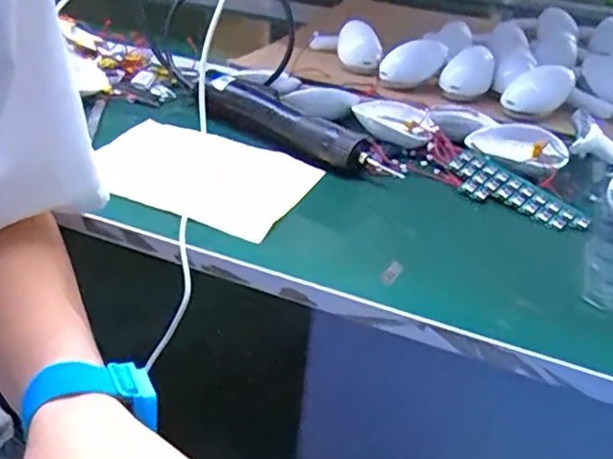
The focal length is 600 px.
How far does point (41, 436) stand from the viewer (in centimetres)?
24.3

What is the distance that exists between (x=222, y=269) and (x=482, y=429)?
222 mm

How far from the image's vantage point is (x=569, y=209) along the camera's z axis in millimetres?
482

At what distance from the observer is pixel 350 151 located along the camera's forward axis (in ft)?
1.674

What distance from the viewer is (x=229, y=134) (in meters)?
0.554

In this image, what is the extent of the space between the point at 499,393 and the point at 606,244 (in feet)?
0.464

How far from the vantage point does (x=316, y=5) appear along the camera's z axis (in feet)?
3.367

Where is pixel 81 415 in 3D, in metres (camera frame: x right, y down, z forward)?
(-0.096, 0.080, 0.256)

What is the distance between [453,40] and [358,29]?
0.127 metres

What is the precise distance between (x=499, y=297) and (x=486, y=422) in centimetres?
10.0

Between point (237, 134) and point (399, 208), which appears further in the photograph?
point (237, 134)

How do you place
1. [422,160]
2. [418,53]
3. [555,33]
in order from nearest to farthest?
[422,160]
[418,53]
[555,33]

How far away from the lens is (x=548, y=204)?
482 mm

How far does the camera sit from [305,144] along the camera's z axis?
52.7 centimetres

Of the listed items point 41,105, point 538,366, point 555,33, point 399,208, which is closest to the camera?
point 41,105

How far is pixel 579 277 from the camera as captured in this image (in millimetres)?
416

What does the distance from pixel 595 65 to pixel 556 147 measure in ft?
0.853

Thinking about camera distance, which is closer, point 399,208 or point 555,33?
point 399,208

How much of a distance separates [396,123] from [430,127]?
0.030 meters

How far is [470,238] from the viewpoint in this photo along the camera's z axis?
1.493 ft

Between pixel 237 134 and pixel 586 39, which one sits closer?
pixel 237 134

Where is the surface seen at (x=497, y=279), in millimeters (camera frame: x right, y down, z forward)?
(130, 34, 418)

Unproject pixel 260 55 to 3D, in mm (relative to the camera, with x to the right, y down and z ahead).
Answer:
(-65, -246, 851)
